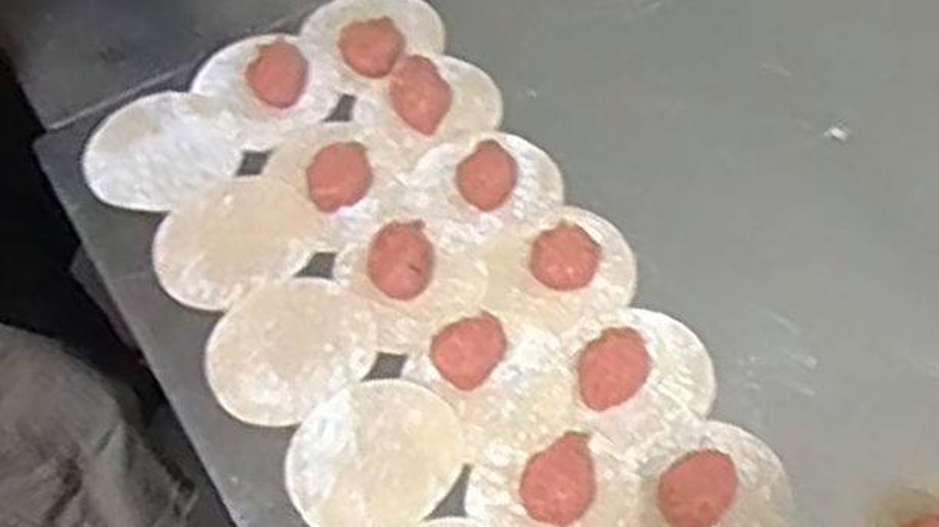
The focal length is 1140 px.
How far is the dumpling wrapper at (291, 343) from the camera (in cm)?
59.0
